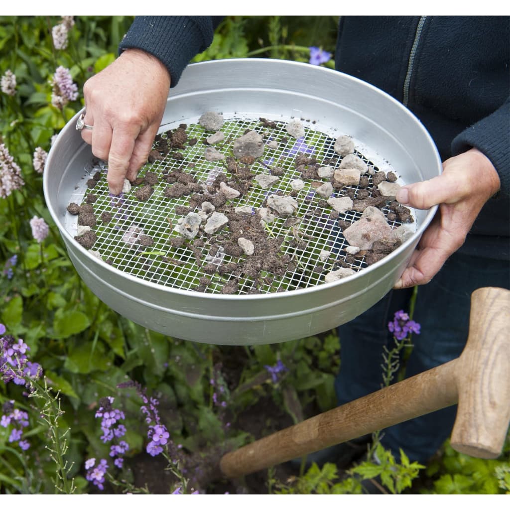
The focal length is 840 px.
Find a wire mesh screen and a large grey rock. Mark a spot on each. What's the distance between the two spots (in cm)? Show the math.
Wire mesh screen: at (207, 254), depth ~ 78.7 cm
Large grey rock: at (369, 230), depth ~ 79.4 cm
Offset in the image plane ~ 15.5 cm
Depth offset = 79.4 - 78.7 = 0.7 cm
Straight-line distance = sqrt(offset in the image plane**2 + depth offset**2) = sqrt(15.5**2 + 0.7**2) = 15.5 cm
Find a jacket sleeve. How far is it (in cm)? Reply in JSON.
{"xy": [172, 39], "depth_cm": 81.2}
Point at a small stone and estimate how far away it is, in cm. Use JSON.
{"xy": [338, 274], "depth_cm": 75.7}
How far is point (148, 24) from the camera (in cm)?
81.7
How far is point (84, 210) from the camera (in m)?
0.82
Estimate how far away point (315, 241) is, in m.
0.80
